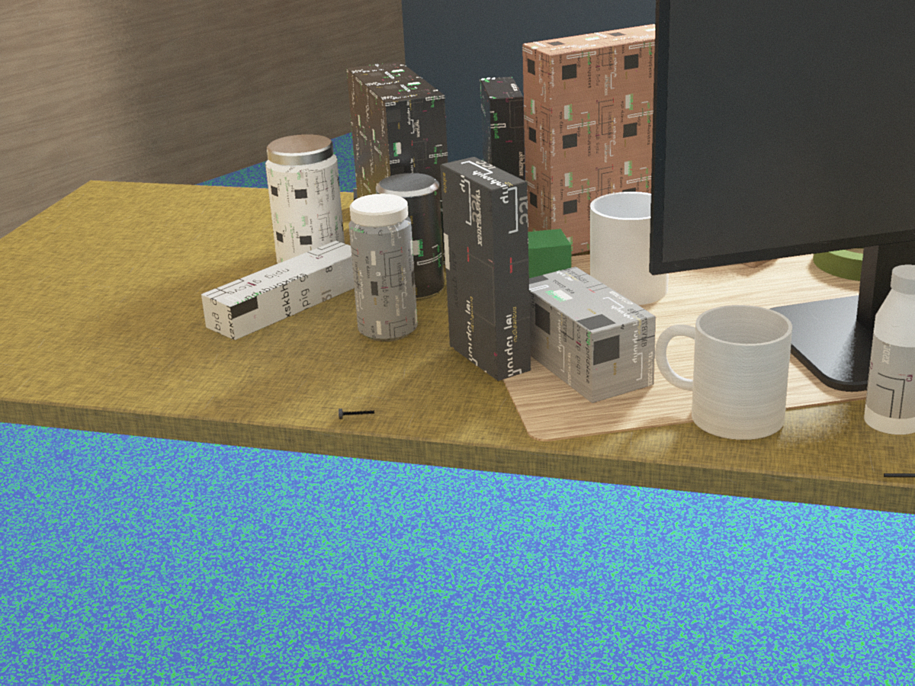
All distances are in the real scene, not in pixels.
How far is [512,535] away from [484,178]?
100.5cm

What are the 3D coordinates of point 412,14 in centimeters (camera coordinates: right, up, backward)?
(-9.8, 72.2, -275.7)

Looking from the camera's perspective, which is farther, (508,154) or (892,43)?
(508,154)

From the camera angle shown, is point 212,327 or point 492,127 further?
point 492,127

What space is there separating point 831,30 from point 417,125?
1.508ft

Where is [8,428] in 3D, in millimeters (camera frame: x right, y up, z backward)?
(-851, -162, -2380)

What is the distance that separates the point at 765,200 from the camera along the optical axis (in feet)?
3.593

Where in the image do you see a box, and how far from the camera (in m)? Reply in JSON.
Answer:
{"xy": [590, 334], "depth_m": 1.082}

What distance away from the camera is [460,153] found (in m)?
2.873

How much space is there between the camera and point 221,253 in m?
1.476

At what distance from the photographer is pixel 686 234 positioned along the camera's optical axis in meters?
1.092

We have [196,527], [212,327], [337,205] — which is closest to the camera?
[212,327]

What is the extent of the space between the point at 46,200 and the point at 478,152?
1.200 meters

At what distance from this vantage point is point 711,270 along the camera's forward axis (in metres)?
1.363

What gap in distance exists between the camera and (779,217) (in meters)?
1.106

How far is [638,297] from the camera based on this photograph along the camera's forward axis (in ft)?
4.221

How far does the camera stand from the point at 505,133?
141.5 cm

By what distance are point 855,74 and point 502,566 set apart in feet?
3.499
